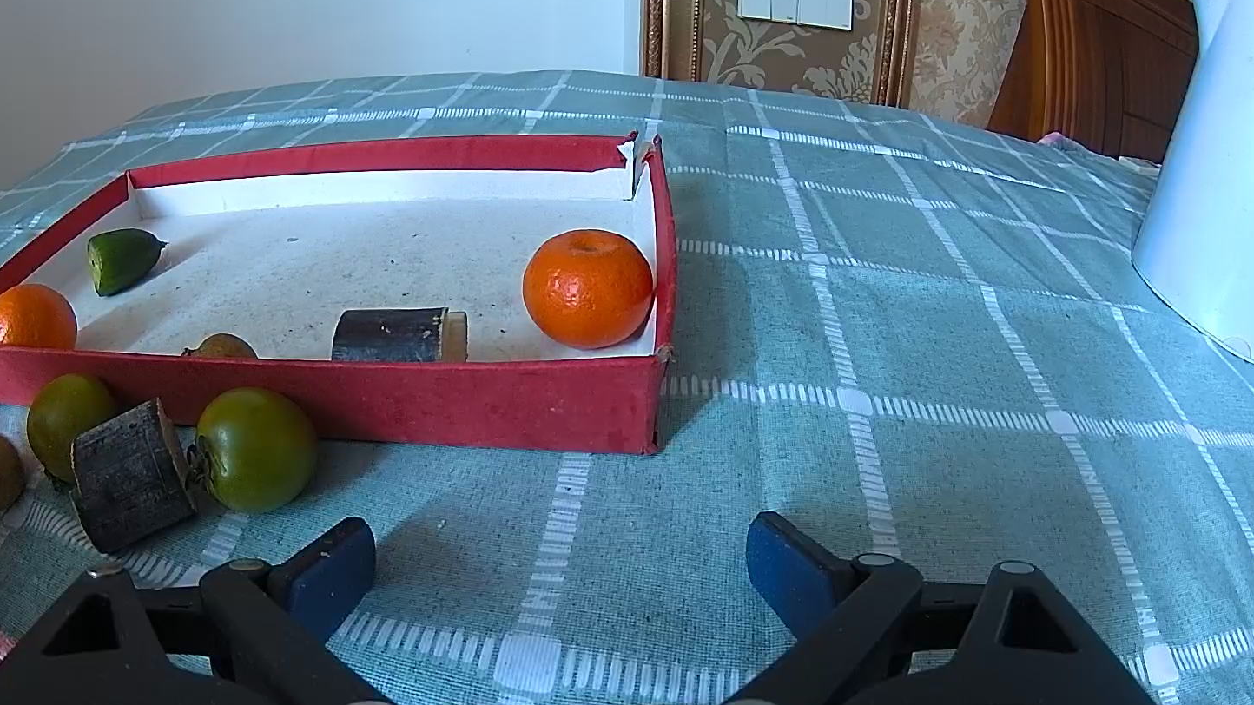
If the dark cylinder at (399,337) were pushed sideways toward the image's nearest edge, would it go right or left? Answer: left
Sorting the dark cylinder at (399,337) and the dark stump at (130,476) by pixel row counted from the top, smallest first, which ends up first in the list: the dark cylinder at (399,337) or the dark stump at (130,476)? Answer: the dark cylinder
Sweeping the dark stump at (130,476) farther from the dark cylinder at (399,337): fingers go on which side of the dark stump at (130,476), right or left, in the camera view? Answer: right
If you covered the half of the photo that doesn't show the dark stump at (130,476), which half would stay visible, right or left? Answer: left
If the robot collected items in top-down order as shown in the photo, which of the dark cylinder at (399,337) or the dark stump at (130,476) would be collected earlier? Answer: the dark cylinder
